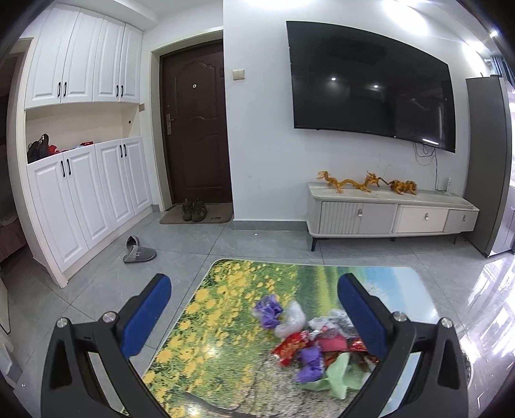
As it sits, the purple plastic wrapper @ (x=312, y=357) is 3.5 cm tall.
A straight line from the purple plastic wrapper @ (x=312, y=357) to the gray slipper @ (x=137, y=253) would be 139.5 cm long.
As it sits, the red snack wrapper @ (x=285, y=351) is 4.9 cm tall.
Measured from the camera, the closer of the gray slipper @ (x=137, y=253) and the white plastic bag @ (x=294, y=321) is the white plastic bag.
